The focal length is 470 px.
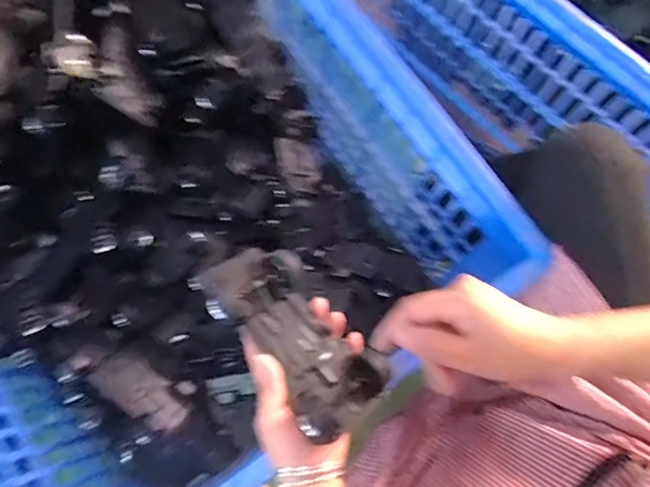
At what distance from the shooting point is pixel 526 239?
50.0 centimetres

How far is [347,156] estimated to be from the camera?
80.3 cm

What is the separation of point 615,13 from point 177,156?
1.042 meters

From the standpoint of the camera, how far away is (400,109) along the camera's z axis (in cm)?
56.5

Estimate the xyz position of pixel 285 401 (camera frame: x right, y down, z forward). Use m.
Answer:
(-0.033, 0.133, 0.395)

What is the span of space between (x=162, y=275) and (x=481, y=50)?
60.8 centimetres

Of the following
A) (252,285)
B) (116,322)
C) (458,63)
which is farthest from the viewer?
(458,63)

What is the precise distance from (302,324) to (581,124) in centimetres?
56.1

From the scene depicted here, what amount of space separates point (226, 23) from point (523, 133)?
1.729 feet

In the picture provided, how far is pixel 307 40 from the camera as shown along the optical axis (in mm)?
698

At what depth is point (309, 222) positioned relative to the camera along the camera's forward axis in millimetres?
755

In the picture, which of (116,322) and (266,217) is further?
(266,217)

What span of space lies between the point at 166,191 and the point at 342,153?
0.306 metres

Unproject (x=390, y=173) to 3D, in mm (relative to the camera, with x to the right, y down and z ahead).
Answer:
(97, -104, 696)

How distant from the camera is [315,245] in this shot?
0.750 m

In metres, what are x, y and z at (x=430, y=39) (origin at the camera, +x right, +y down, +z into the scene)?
(0.185, -0.358, 0.822)

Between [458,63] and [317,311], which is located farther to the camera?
[458,63]

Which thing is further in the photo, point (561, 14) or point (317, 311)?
point (561, 14)

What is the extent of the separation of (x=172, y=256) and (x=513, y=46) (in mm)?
588

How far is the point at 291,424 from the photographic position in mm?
391

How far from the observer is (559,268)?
478mm

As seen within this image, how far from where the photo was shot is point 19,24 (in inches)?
21.80

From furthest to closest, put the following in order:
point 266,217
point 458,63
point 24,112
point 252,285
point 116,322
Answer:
point 458,63 → point 266,217 → point 116,322 → point 24,112 → point 252,285
